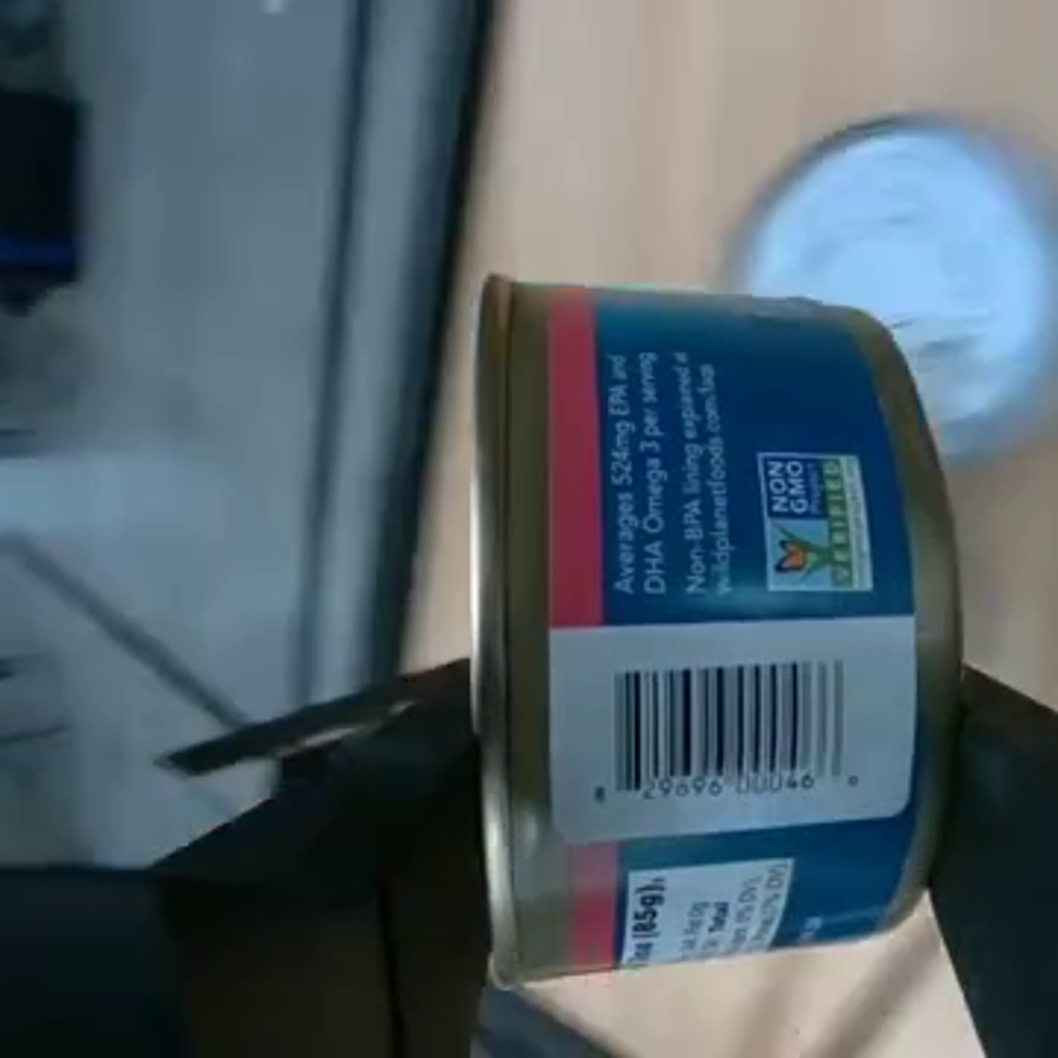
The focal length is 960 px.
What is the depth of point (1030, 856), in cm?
7.8
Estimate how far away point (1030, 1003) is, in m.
0.078
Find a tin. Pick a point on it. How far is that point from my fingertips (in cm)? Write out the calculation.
Where the fingertips would meet: pixel (707, 704), depth ≈ 11.0 cm
Tin: pixel (718, 648), depth ≈ 8.2 cm
Ahead = object depth - fingertip depth = 8.2 - 11.0 = -2.8 cm
Right of the fingertips ≈ -0.2 cm
Down from the fingertips ≈ -1.0 cm
Straight-line distance = √(ahead² + right² + down²) = √((-2.8)² + (-0.2)² + (-1.0)²) = 3.0 cm
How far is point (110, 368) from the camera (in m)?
2.380
